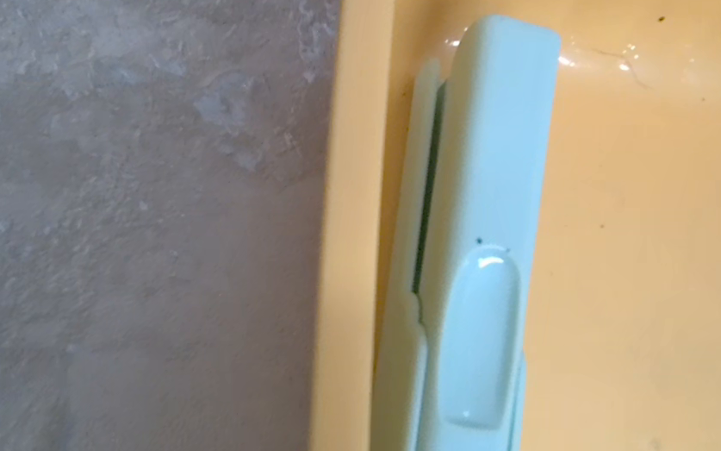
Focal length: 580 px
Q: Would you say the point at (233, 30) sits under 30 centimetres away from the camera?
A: yep
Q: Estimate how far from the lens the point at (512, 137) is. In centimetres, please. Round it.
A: 13 centimetres
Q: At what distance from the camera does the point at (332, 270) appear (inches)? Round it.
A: 3 inches
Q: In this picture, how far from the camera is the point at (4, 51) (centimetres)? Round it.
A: 14 centimetres
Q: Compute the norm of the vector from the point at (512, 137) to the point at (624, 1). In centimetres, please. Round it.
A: 6 centimetres
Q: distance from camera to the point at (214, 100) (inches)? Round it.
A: 6 inches
